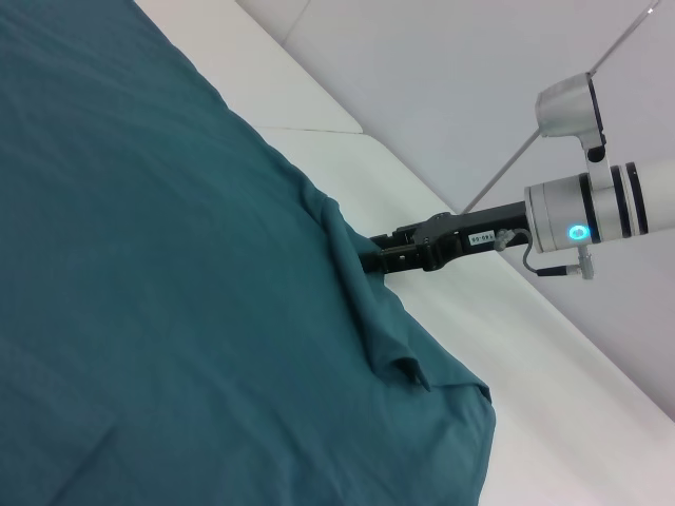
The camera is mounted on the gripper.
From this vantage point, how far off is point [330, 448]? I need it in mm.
~369 millimeters.
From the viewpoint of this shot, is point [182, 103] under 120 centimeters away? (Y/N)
Y.
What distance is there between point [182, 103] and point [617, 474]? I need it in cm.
~51.3 centimeters.
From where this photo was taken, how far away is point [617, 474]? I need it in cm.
~57.2 centimeters.
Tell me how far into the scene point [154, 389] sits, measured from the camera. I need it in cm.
~32.3 centimeters.
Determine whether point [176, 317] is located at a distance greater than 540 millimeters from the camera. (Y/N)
N.
